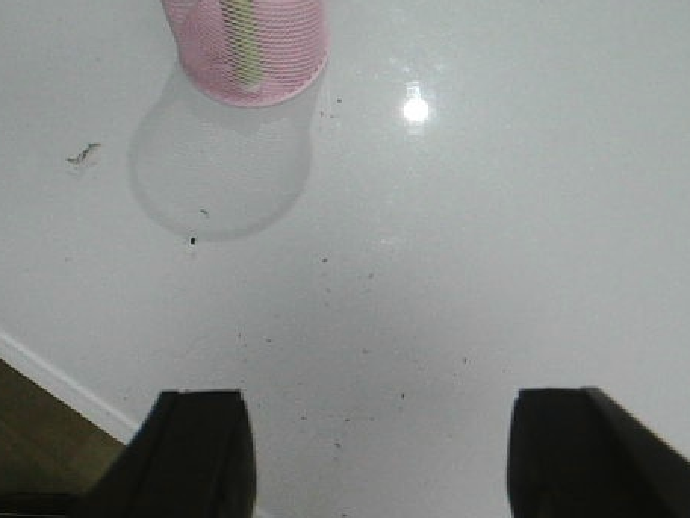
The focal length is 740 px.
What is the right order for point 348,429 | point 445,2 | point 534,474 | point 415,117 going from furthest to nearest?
point 445,2, point 415,117, point 348,429, point 534,474

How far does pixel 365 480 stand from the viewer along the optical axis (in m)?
0.326

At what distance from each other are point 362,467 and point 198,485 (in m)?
0.248

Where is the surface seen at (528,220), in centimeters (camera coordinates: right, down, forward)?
(9.2, -1.9, 37.1)

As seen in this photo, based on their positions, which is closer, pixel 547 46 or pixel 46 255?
pixel 46 255

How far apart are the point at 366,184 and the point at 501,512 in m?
0.167

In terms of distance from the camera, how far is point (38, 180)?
1.242 feet

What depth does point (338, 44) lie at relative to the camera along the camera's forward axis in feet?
1.341

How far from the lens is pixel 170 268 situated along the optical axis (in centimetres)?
36.1

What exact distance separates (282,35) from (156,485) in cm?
28.6

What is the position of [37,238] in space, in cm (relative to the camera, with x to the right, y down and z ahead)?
(-14.9, -1.0, 36.7)

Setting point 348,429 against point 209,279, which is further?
point 209,279

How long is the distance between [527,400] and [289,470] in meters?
0.237

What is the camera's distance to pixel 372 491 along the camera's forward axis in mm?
325

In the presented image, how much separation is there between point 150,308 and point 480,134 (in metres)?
0.188

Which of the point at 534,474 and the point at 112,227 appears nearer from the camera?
the point at 534,474

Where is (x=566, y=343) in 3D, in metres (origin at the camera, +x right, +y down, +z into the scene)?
(0.104, 0.039, 0.348)

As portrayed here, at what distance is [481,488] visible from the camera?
0.325 m

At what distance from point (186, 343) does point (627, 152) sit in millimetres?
242

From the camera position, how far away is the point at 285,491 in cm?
32.5

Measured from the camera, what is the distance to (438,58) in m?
0.406

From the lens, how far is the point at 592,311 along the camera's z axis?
0.354 m

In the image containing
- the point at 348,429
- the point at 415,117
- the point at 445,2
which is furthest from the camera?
the point at 445,2
